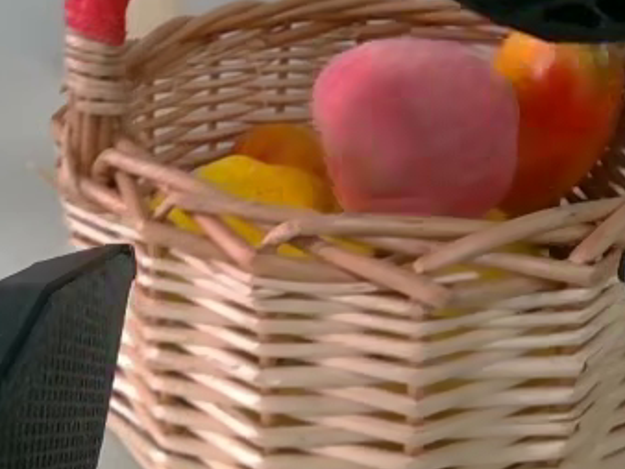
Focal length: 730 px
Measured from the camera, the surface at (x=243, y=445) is 185 millimeters away.
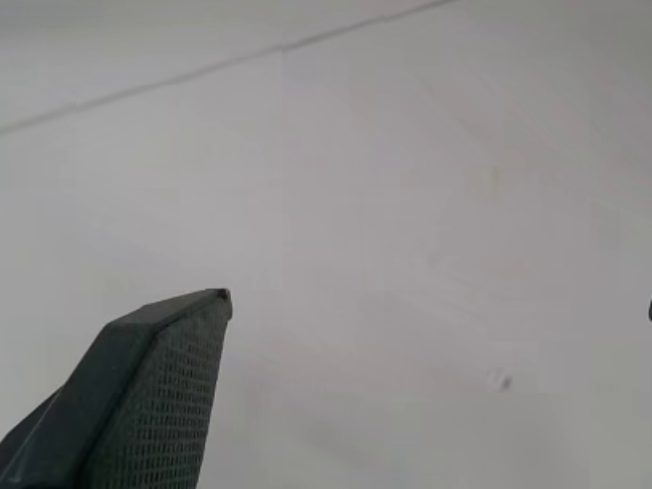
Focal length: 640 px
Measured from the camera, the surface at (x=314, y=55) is 296 millimeters away.
